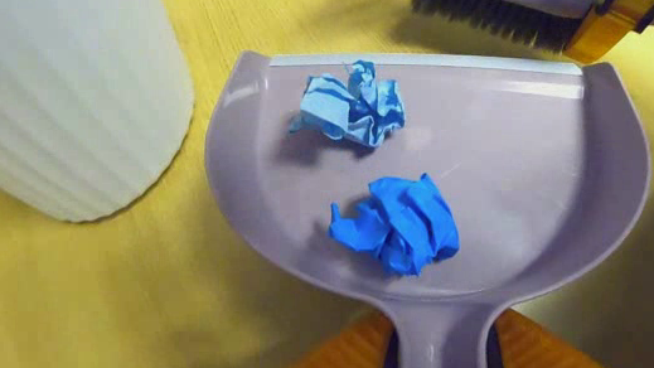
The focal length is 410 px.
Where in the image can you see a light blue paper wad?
[353,105]

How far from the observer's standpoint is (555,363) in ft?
0.291

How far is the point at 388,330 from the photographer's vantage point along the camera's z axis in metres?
0.125

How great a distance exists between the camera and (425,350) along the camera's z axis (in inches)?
4.37

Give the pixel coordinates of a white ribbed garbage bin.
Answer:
(38, 47)

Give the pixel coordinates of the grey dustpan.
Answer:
(517,146)

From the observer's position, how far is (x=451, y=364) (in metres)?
0.105

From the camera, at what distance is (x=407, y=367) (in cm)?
10.8

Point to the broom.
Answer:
(503, 4)

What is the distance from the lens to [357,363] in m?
0.108

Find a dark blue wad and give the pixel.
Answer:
(397, 223)
